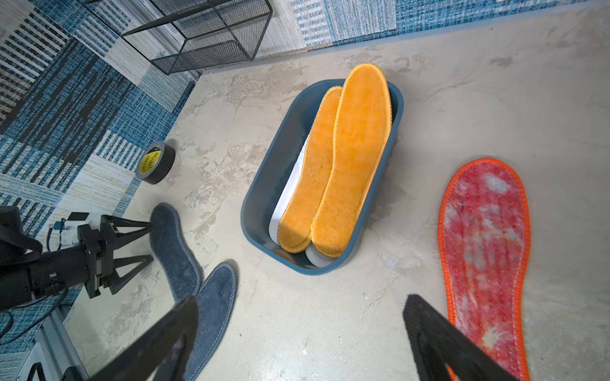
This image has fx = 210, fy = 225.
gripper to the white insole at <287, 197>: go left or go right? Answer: left
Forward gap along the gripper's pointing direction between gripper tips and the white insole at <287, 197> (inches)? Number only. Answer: 9.0
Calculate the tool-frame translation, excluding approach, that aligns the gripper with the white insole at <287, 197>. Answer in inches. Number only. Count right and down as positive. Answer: (-1.0, 2.8)
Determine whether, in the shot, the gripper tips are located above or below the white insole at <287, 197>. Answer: below
